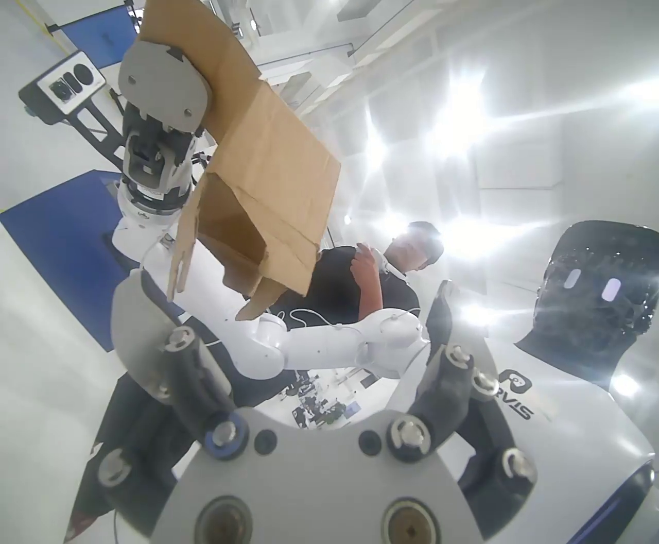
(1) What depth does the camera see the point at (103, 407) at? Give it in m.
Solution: 0.42
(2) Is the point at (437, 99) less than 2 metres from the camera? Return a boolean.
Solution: false
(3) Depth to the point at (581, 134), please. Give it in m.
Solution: 2.97
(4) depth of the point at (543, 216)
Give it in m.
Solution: 3.78
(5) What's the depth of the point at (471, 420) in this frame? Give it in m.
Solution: 0.08
